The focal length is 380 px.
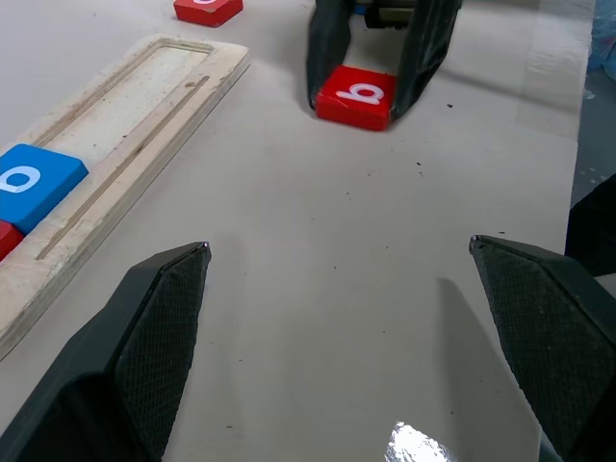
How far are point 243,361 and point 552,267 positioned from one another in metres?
0.075

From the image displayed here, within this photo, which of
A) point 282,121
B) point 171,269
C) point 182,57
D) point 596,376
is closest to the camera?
point 596,376

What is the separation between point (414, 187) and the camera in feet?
0.463

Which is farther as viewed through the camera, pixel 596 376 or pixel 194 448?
pixel 194 448

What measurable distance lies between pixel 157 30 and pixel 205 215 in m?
0.149

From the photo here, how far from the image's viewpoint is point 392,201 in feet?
0.448

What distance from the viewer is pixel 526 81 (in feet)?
0.612

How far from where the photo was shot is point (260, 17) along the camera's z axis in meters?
0.227

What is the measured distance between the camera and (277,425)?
0.091 m

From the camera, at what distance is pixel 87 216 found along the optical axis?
125 mm

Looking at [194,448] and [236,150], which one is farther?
[236,150]

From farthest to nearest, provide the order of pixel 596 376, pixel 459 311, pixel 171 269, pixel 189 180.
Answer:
1. pixel 189 180
2. pixel 459 311
3. pixel 171 269
4. pixel 596 376

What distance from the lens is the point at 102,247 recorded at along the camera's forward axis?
123mm

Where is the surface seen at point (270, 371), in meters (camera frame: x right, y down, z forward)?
(-0.010, 0.037, 0.099)

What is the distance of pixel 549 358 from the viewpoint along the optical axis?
0.070m

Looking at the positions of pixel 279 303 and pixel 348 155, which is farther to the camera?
pixel 348 155

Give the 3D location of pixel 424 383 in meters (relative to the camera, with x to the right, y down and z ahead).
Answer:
(0.030, 0.040, 0.098)

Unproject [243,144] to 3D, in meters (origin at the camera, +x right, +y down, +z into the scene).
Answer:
(-0.026, -0.035, 0.156)

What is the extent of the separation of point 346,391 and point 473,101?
5.65 inches

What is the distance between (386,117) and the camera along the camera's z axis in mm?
156

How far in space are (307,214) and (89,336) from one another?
0.272 feet

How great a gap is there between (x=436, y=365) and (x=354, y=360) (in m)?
0.022

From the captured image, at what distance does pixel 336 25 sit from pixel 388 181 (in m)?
0.080
